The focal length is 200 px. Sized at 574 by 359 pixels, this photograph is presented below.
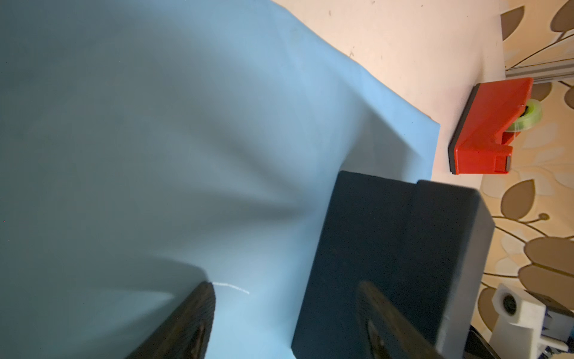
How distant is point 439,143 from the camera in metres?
0.285

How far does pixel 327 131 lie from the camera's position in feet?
0.430

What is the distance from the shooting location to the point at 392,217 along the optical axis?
117mm

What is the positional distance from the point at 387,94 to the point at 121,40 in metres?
0.180

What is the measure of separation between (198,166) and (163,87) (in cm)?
3.0

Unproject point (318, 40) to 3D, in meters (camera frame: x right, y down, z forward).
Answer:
(0.018, -0.075, 0.115)

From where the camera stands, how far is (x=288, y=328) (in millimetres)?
139

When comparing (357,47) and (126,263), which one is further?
(357,47)

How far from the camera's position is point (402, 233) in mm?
111

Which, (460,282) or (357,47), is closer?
(460,282)

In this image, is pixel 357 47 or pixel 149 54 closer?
pixel 149 54

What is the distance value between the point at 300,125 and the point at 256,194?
45 millimetres

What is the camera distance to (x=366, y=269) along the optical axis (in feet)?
0.392

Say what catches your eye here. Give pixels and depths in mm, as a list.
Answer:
- paper (155, 124): 75 mm
- red tape dispenser (487, 124): 300 mm
- box (398, 248): 111 mm

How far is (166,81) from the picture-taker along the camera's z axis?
7.4 centimetres

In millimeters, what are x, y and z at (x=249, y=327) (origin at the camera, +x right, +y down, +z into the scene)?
(-22, 81, 117)

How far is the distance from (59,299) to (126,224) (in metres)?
0.028

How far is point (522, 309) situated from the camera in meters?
0.228
